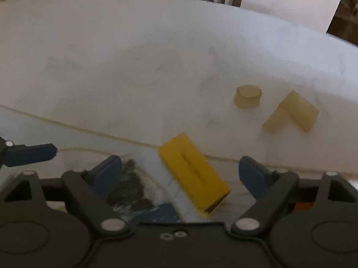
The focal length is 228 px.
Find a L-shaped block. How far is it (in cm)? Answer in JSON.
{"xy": [293, 113], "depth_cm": 25.1}
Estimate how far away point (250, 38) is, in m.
0.338
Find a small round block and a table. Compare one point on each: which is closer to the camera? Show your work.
Small round block: at (248, 96), depth: about 25.6 cm
Table: at (125, 57), depth: about 31.2 cm
Comparison: 25.6 < 31.2
Closer: small round block
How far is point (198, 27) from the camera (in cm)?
35.1
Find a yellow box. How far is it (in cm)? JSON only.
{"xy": [195, 178], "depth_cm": 18.7}
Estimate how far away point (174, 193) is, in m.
0.210
